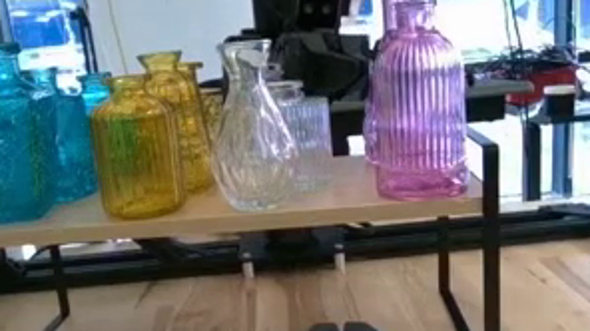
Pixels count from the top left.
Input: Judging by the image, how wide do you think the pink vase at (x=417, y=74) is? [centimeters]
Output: Approximately 5.6 centimeters.
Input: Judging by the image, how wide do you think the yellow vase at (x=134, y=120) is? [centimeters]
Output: Approximately 5.9 centimeters.
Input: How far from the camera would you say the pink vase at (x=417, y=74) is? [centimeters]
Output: Close to 42.5 centimeters.
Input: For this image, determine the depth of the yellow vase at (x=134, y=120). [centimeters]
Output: It's 45.0 centimeters away.
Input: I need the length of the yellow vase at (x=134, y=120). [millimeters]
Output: I'd say 104 millimeters.
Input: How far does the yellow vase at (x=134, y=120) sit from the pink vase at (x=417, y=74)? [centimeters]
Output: They're about 19.4 centimeters apart.
